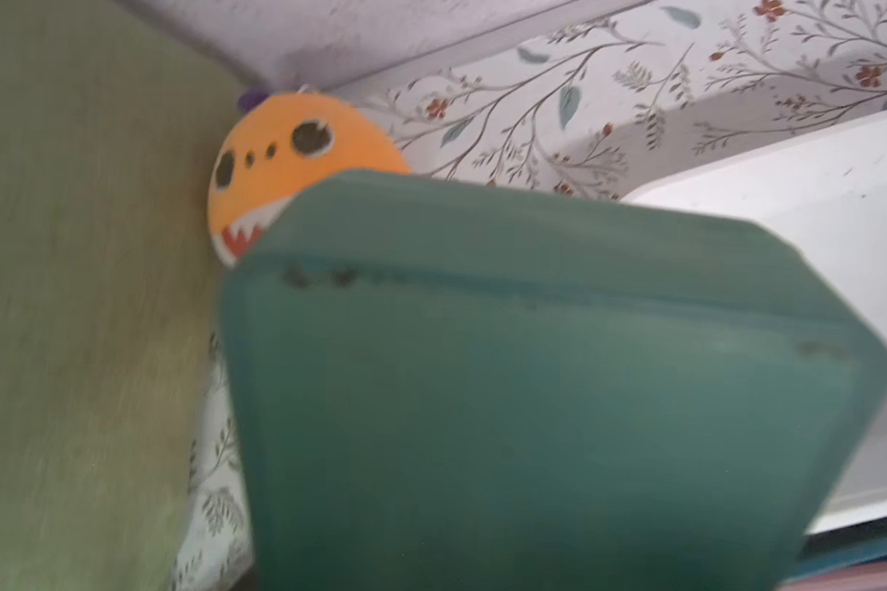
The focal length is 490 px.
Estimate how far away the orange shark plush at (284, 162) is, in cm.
25.6
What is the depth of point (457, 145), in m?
0.339
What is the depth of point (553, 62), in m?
0.341
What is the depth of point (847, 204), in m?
0.273
